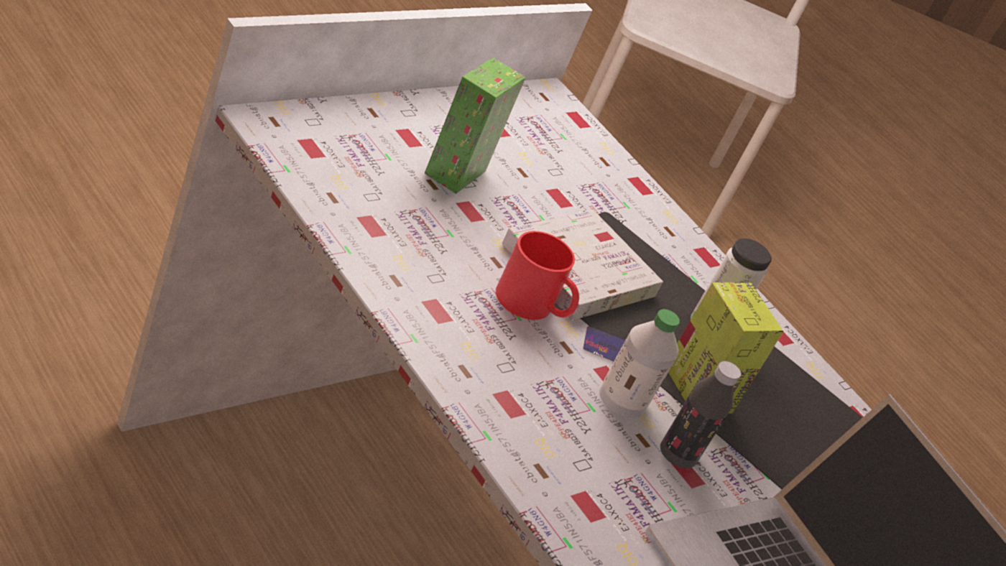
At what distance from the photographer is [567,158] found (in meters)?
2.421

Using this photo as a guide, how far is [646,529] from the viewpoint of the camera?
1.827 metres

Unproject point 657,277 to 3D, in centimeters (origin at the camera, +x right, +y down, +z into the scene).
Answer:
(22.8, -0.8, 219.4)

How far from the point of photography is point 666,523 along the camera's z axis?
72.28 inches

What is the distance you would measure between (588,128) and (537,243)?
48.7 centimetres

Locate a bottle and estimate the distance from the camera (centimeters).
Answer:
(700,416), 189.0 centimeters

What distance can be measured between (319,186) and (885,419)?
845mm

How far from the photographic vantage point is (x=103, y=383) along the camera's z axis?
8.777 feet

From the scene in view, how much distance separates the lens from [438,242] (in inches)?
83.81

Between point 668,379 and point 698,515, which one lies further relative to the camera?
point 668,379

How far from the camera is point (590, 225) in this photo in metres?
2.236

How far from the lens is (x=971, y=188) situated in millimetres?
4469

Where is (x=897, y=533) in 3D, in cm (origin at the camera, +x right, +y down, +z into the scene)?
(48.6, 30.9, 183.7)

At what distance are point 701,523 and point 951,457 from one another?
68.10 inches

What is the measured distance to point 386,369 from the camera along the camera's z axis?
2.954 metres

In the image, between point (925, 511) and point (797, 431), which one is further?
point (797, 431)

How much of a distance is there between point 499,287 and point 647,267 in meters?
0.257

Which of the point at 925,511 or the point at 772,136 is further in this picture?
the point at 772,136
